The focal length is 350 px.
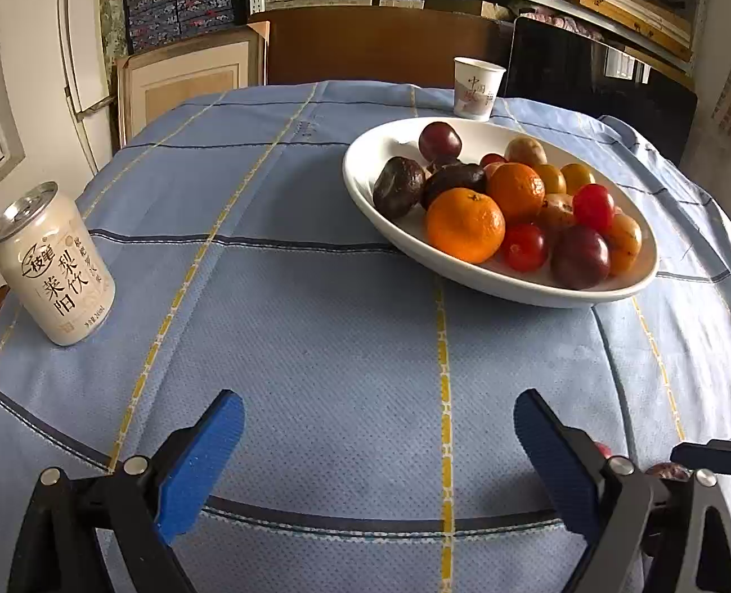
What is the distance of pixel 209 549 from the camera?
0.344 ft

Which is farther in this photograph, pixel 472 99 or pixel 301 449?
pixel 472 99

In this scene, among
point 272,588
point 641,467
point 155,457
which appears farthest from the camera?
point 641,467

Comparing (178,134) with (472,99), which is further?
(472,99)

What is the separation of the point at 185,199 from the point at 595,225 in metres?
0.317

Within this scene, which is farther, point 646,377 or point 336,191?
point 336,191

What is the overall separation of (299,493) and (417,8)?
1403 millimetres

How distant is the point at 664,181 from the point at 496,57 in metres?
0.926

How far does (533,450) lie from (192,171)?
35.3cm

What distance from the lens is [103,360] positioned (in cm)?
16.1

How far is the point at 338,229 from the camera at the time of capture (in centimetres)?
24.1

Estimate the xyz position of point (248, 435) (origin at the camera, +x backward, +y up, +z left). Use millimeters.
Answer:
(-143, -63, 54)

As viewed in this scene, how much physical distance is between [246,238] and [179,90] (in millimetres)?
1219

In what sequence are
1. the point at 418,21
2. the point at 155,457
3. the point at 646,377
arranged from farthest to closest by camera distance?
the point at 418,21, the point at 646,377, the point at 155,457

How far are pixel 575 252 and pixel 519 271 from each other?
3.7 centimetres

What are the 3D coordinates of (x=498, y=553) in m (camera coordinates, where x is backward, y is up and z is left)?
(-0.107, -0.107, -0.054)

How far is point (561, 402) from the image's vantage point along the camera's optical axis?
15.4cm

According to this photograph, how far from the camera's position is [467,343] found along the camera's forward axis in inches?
7.05

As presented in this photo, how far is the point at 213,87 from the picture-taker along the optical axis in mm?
1003

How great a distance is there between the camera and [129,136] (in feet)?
3.489

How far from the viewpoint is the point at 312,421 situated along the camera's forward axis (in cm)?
14.9

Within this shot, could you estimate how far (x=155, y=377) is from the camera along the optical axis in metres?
0.158

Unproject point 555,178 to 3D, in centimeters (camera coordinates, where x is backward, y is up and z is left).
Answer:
(-23.4, 9.5, -15.0)
